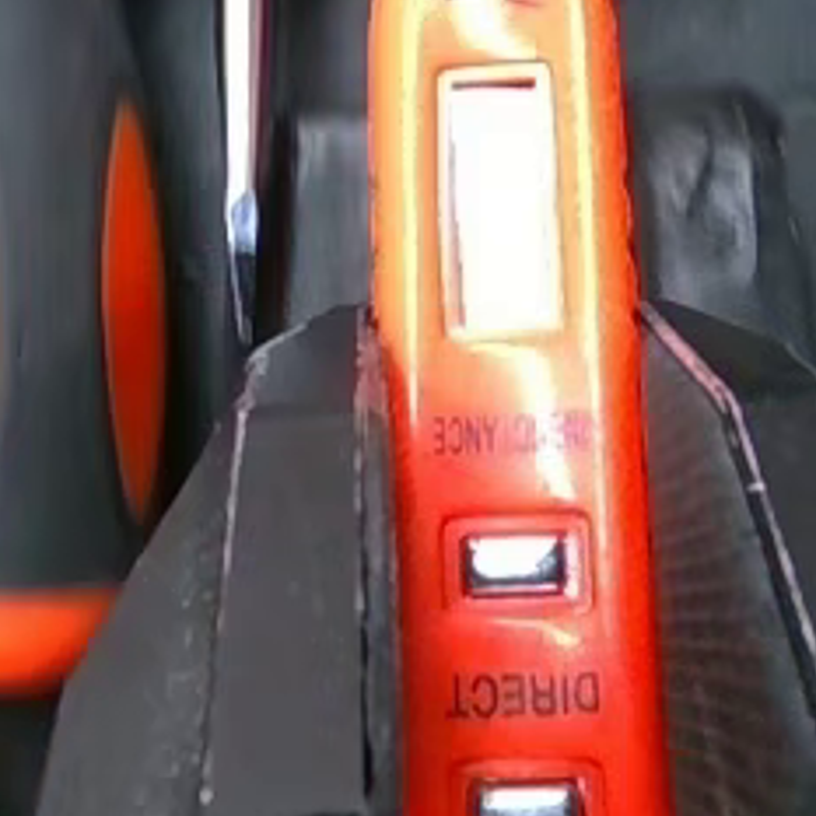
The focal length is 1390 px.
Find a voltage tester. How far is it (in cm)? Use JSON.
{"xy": [499, 103], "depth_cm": 9.5}
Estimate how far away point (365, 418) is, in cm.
7.9
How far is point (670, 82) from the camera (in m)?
0.12
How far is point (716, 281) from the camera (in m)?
0.11
